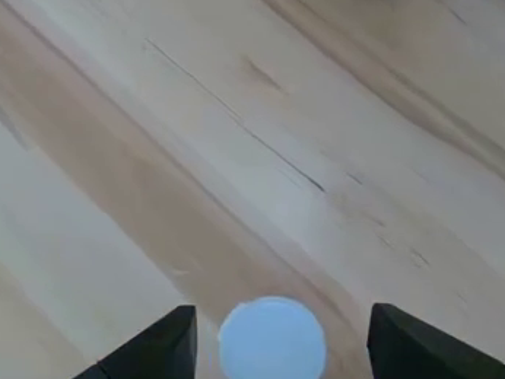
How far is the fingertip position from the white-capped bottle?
around 0.009 meters

